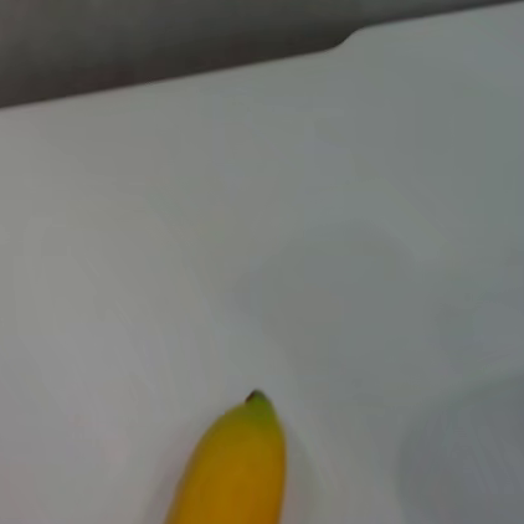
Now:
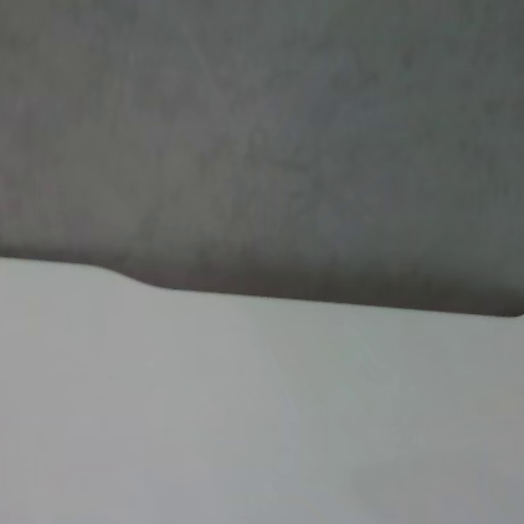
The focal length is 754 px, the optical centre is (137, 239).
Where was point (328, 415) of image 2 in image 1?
[130, 212]
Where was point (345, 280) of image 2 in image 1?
[141, 57]
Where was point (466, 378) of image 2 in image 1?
[282, 130]
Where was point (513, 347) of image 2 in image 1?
[334, 83]
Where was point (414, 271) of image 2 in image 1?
[213, 27]
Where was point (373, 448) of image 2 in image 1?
[181, 234]
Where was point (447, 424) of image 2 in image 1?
[262, 185]
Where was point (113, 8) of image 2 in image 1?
out of view
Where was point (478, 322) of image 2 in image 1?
[295, 65]
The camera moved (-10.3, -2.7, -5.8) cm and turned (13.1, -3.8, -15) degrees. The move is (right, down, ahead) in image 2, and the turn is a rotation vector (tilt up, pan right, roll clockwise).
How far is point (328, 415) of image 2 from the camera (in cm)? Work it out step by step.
In image 1: (130, 212)
Lens distortion: small
With the camera's turn undone = (130, 212) rotated by (-13.1, 3.8, 15) degrees = (165, 390)
Shift in x = 165 - 328 = -163 px
Pixels from centre = 165 - 137 = 28 px
Depth = (focal length * move right - pixels from centre * move ahead) / shift = (754 * (-10.3) - 28 * (-5.8)) / (-163) = (-7766.2 - (-162.4)) / (-163) = -7603.8 / (-163) = 46.6 cm
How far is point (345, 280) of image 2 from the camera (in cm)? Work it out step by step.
In image 1: (141, 57)
Lens distortion: small
With the camera's turn undone = (141, 57) rotated by (-13.1, 3.8, 15) degrees = (214, 244)
Shift in x = 214 - 345 = -131 px
Pixels from centre = 214 - 137 = 77 px
Depth = (focal length * move right - pixels from centre * move ahead) / shift = (754 * (-10.3) - 77 * (-5.8)) / (-131) = (-7766.2 - (-446.6)) / (-131) = -7319.6 / (-131) = 55.9 cm
